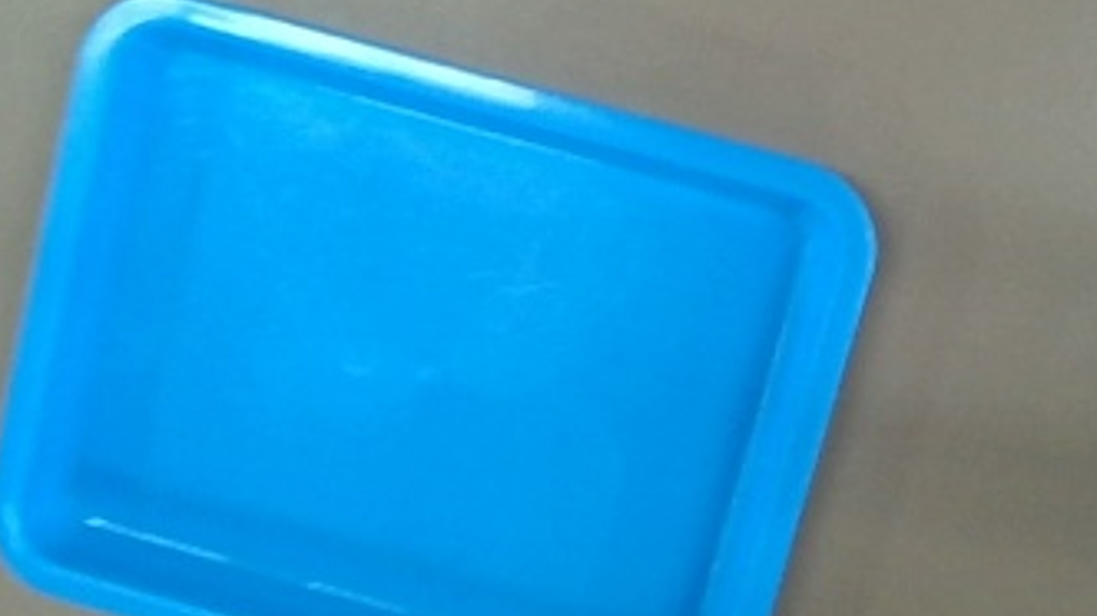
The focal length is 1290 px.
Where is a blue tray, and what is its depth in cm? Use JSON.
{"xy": [422, 382], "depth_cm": 55.8}
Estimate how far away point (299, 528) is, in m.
0.57
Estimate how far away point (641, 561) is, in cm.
56.2
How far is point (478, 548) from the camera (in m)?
0.56
